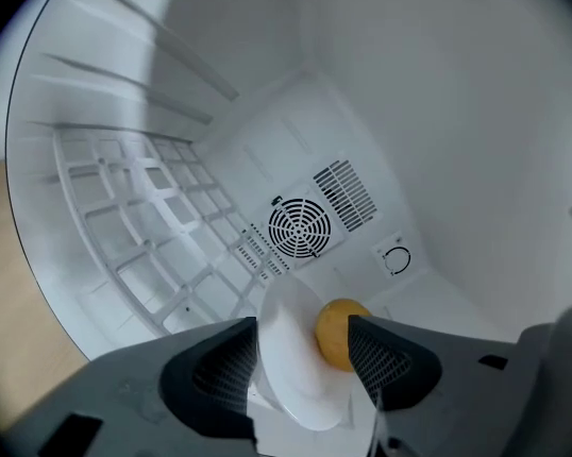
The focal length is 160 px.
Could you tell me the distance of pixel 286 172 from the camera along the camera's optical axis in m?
0.182

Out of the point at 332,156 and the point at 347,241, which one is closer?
the point at 332,156

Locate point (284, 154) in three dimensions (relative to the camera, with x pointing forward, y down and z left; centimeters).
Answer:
(17.7, -8.5, 0.3)

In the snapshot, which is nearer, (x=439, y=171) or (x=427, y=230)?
(x=439, y=171)

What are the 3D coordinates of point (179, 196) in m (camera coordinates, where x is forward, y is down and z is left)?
(0.125, -0.028, 0.091)

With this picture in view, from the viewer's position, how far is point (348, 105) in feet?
0.490

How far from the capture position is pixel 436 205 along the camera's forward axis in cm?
12.1

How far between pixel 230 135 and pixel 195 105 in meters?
0.056

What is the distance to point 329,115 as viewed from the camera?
157 millimetres

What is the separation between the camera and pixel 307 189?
0.599ft

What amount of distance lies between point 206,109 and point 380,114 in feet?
0.574

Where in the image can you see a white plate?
(291, 377)

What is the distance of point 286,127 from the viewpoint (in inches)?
6.59

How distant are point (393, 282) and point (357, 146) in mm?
196

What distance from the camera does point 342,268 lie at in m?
0.206

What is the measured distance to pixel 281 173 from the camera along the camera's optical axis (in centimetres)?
18.3

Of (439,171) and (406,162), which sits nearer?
(439,171)

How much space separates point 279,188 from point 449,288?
250 millimetres

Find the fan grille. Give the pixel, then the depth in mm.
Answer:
(298,227), 190 mm
